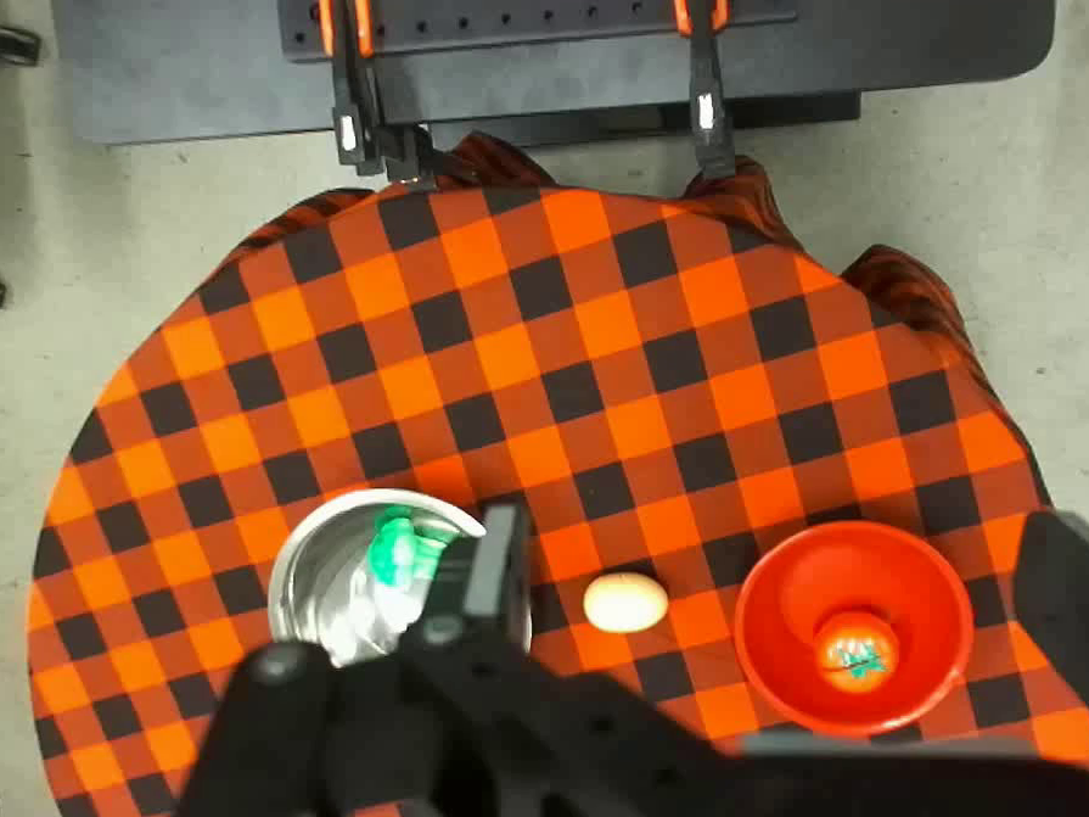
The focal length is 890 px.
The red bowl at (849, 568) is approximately 16.1 cm in width.
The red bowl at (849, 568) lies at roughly 67.6 cm from the camera.
